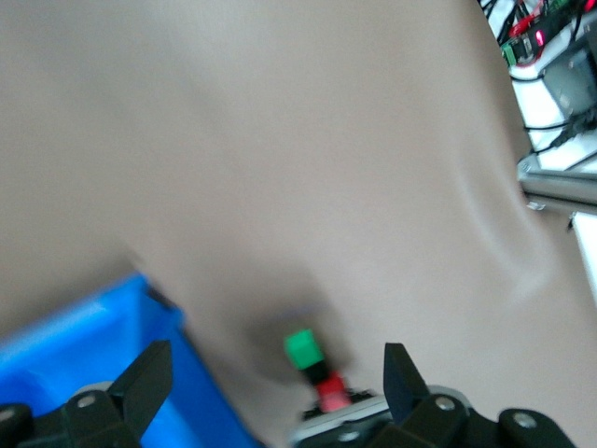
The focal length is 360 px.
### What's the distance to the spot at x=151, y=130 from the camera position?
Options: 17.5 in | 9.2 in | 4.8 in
17.5 in

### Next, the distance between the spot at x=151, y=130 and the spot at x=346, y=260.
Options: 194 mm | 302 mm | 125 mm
302 mm

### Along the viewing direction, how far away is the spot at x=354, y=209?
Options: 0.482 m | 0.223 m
0.482 m

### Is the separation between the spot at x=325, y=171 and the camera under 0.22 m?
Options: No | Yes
No

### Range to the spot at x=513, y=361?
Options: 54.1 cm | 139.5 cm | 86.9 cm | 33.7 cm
54.1 cm

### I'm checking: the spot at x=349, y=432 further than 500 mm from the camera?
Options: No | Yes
No

